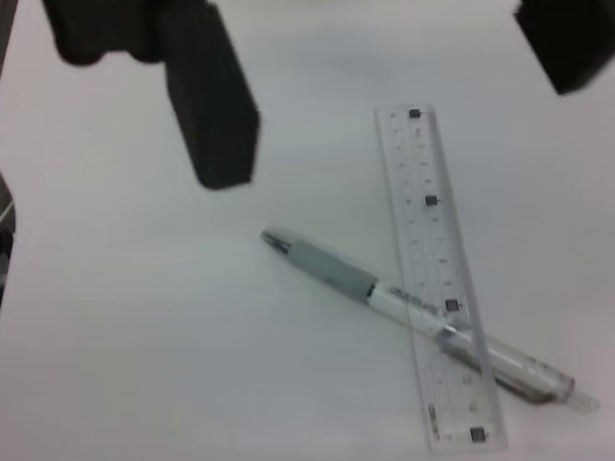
Range to the spot at pixel [101, 411]?
1: 26 mm
2: 56 mm
3: 117 mm
4: 247 mm
=> 4: 247 mm
From this vantage point, how far off is the spot at pixel [338, 259]?
1: 465 mm
2: 261 mm
=> 2: 261 mm
Camera-to-spot at pixel [59, 411] range?
1: 134 mm
2: 248 mm
=> 2: 248 mm
Give the depth of the spot at pixel [30, 205] relative to the camera.
1: 193 mm
2: 289 mm
=> 2: 289 mm
What is the distance between the camera and the spot at pixel [92, 186]?
1: 986 mm
2: 536 mm
3: 291 mm
=> 3: 291 mm
The spot at pixel [262, 331] — depth?
1: 256 mm
2: 64 mm
3: 128 mm
=> 1: 256 mm
In this image, is the spot at pixel [471, 70] over 500 mm away from the camera?
1: No
2: Yes
=> 1: No
